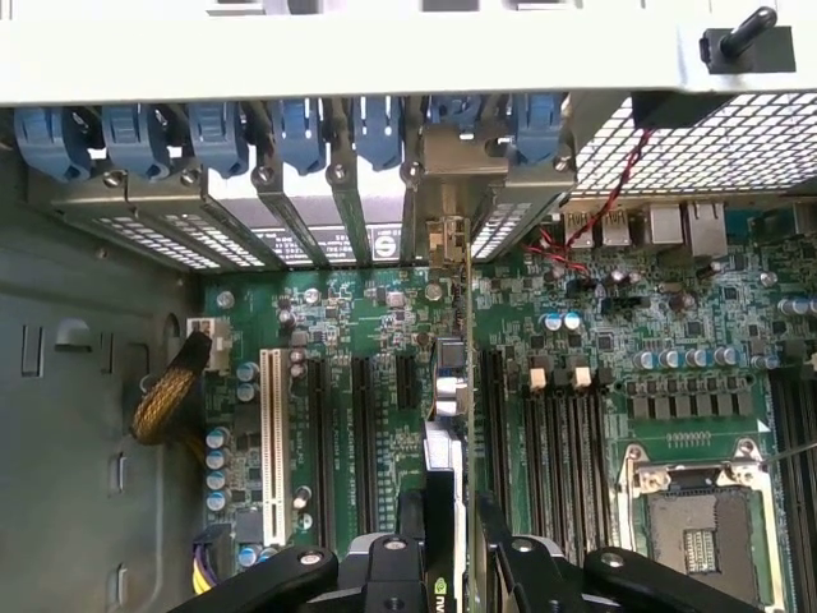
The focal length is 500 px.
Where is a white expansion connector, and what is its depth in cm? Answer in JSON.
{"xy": [271, 436], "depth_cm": 22.8}
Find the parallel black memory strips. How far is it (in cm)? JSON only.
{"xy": [567, 428], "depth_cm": 23.9}
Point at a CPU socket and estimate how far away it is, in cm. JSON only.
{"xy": [697, 525], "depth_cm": 23.6}
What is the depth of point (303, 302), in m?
0.244
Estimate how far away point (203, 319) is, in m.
0.219
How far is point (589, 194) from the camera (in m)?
0.214
